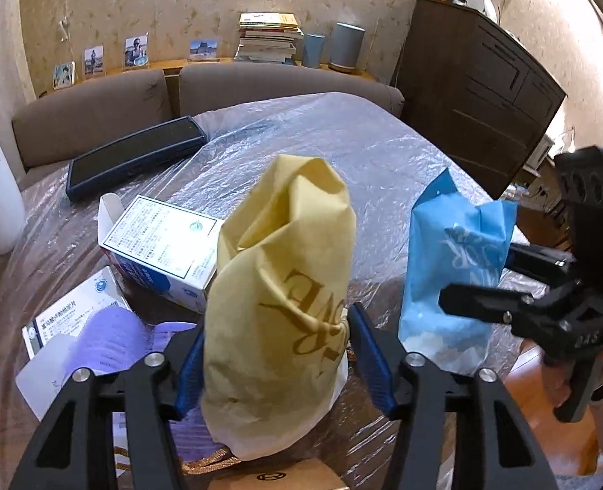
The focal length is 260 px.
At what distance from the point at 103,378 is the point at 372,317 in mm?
155

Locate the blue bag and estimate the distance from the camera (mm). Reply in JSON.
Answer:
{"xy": [452, 275], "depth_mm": 144}

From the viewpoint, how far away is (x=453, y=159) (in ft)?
3.25

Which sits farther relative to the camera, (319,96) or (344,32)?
(344,32)

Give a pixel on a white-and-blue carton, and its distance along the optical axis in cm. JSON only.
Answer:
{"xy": [161, 249], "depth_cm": 12.2}

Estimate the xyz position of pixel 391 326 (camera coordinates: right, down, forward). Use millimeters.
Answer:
(61, 55, 166)

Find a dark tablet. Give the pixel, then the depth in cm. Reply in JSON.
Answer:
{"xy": [136, 155], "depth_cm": 19.9}

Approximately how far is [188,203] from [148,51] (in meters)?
1.20

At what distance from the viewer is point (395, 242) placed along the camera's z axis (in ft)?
0.69

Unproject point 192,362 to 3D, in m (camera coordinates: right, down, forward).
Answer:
(-0.036, 0.039, 0.075)

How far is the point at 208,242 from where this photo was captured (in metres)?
0.13

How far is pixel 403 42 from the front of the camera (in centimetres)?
95.1

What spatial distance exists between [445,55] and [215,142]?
1018mm

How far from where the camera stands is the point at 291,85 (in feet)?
2.88

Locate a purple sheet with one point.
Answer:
[114, 339]

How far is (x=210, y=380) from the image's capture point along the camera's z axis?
0.08 metres

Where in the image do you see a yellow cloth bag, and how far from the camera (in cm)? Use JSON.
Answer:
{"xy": [281, 309], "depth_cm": 7.1}

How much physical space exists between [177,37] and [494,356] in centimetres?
140.6

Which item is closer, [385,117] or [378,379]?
[378,379]

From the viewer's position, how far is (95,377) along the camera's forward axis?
5.6 cm

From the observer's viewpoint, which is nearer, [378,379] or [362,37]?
[378,379]

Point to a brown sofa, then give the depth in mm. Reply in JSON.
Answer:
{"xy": [114, 104], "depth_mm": 760}

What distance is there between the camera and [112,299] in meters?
0.12
